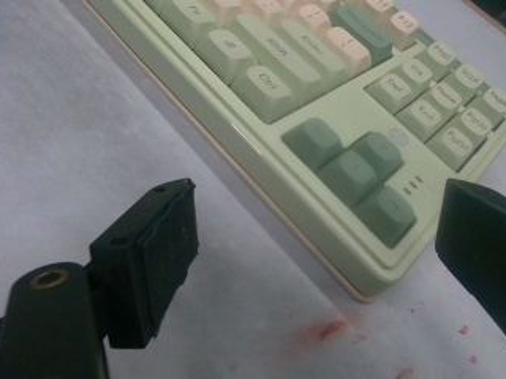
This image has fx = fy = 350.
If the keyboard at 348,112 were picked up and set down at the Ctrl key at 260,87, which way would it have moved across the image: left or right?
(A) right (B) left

B

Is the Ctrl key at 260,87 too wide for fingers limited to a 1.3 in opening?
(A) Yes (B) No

B

